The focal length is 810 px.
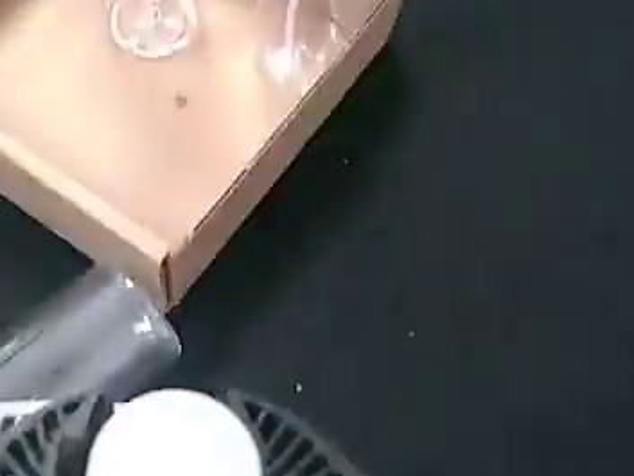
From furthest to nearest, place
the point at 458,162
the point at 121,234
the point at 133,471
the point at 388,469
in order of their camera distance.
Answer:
the point at 458,162 → the point at 388,469 → the point at 121,234 → the point at 133,471

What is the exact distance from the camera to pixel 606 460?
0.281m

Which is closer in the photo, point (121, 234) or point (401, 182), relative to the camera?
point (121, 234)

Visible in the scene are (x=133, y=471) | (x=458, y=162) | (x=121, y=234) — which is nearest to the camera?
(x=133, y=471)

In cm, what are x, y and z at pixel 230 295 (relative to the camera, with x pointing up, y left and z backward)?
(-2.0, 3.0, -28.5)

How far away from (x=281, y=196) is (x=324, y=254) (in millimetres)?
27

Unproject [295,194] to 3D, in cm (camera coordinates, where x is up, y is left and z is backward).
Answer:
(1.6, 0.8, -30.2)

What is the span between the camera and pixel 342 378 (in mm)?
279

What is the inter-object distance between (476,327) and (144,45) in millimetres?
163

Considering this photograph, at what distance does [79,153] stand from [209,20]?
0.246 feet

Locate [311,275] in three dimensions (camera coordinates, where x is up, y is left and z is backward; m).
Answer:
(-0.013, 0.002, -0.291)

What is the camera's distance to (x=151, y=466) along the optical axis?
10.6cm

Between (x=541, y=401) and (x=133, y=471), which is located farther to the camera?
(x=541, y=401)

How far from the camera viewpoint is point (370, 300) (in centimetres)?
29.1

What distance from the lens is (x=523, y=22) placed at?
0.340 meters

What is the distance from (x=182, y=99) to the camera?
0.310 meters

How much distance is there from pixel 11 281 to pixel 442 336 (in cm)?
15.3

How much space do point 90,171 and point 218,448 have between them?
207 mm

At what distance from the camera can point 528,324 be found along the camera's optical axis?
0.967 ft

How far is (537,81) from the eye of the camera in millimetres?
331

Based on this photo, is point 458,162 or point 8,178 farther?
point 458,162

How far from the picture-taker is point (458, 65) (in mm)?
330

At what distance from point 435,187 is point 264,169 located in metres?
0.072
